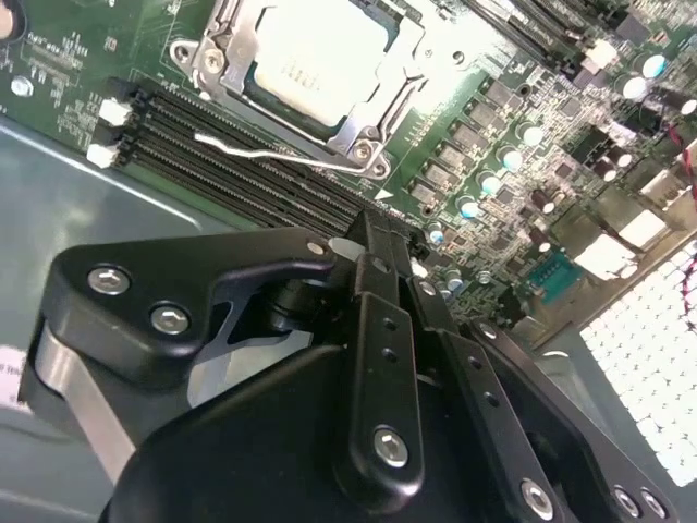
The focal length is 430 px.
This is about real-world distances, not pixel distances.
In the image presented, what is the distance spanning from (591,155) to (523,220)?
1.66 inches

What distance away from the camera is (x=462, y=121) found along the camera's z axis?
0.605 feet

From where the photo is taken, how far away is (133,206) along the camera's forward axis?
0.189m

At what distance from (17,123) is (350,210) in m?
0.150

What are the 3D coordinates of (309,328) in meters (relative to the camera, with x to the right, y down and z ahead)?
(-0.009, 0.018, 0.112)

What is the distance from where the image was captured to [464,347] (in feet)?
0.319

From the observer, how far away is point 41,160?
0.588ft

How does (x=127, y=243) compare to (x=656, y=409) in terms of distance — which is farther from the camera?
(x=656, y=409)

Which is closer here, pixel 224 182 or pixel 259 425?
pixel 259 425

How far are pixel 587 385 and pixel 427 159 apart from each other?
122mm

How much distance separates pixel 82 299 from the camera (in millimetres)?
65

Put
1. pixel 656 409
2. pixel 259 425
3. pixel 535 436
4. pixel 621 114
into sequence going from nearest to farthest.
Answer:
pixel 259 425, pixel 535 436, pixel 656 409, pixel 621 114

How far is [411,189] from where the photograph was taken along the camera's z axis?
197 millimetres

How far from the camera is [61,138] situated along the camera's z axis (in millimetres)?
189

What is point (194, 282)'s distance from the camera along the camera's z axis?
0.260ft

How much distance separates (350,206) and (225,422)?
0.503 feet

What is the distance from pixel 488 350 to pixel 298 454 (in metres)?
0.063

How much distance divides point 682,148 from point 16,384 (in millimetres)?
249

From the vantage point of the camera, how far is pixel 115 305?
0.219 feet

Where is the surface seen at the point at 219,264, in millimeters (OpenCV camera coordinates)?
(-26, 1, 87)

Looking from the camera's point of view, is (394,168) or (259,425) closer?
(259,425)

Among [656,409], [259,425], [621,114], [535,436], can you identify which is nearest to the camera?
[259,425]

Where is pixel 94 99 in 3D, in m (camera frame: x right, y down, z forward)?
(-0.106, -0.067, 0.179)
